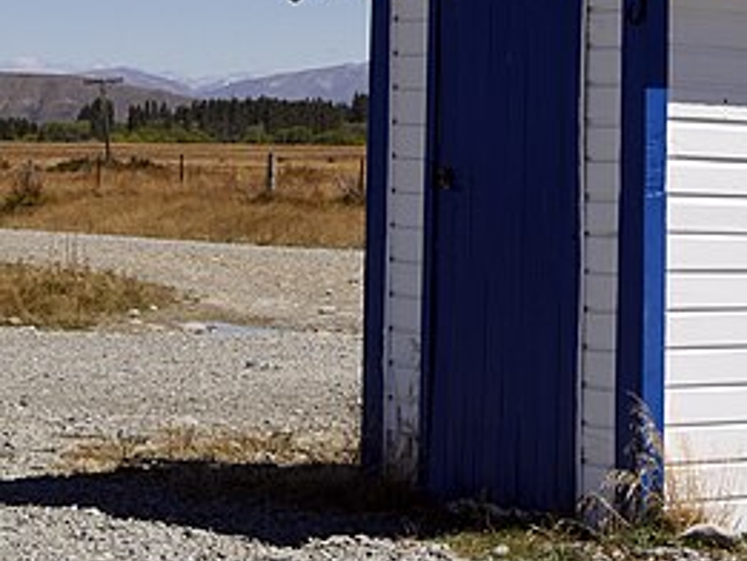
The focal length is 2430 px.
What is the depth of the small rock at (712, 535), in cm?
971.9
